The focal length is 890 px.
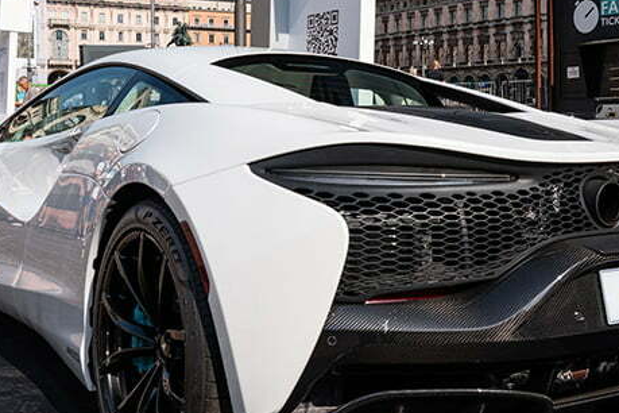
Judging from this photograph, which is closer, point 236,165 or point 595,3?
point 236,165

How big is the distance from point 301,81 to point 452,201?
106 centimetres

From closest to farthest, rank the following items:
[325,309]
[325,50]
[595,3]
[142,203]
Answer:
[325,309] < [142,203] < [325,50] < [595,3]

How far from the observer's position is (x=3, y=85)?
60.0ft

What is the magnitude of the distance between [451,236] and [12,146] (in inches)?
84.5

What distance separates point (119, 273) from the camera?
228 centimetres

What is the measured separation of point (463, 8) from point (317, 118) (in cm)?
7901

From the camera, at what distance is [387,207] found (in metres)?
1.82

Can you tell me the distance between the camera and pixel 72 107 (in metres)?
3.23

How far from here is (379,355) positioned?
5.79 feet

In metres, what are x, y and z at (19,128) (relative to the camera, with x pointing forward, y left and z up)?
(3.69, 1.18, 0.32)

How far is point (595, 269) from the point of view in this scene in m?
1.88

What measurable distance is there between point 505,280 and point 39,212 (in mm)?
1628

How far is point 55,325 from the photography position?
2735 mm

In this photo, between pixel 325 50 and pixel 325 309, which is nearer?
pixel 325 309

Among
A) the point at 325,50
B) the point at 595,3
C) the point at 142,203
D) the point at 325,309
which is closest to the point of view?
the point at 325,309

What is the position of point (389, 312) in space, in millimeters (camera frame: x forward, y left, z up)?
(1789, -159, -208)

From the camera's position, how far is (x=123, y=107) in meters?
2.73

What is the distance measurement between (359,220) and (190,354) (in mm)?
459

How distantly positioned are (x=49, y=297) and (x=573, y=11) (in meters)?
16.6

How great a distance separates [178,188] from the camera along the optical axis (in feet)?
6.48

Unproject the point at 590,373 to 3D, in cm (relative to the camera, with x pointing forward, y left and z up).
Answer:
(198, -62, -37)

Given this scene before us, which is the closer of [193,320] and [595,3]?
[193,320]
